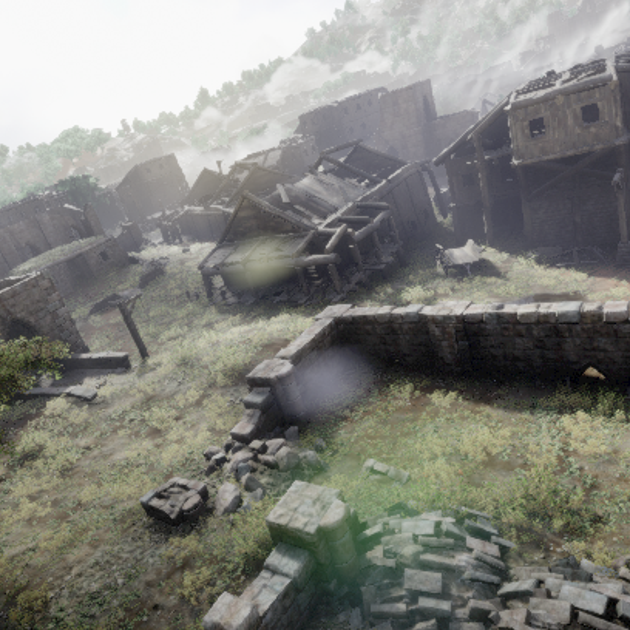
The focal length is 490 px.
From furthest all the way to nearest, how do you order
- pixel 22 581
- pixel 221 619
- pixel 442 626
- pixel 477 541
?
pixel 22 581 > pixel 477 541 > pixel 442 626 > pixel 221 619

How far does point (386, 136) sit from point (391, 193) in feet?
87.4

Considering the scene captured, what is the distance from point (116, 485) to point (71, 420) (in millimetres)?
5620

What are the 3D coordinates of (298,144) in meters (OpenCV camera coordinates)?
(-2.30, -22.33, 64.52)

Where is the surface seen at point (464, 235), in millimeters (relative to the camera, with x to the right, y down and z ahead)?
(10866, -5872, 37084)

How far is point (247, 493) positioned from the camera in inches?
554

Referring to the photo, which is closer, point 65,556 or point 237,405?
point 65,556

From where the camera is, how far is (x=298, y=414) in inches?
692

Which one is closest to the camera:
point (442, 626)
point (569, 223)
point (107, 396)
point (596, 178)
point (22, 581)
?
point (442, 626)

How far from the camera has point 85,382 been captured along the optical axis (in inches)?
939

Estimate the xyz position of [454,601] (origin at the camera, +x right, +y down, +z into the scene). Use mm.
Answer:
(2668, 5532, 9730)

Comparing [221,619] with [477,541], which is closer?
[221,619]

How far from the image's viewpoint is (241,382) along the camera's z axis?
69.6 ft

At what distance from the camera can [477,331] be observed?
57.8 ft

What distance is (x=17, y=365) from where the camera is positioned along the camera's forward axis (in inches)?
488

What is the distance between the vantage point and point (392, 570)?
411 inches

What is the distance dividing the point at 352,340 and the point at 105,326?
20.9 m

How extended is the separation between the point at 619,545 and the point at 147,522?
37.4 ft

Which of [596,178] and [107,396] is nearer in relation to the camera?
[107,396]

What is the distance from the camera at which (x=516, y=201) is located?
113 ft

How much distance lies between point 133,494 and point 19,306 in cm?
1479

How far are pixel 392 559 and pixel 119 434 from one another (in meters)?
12.5

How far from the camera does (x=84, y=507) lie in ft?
49.6
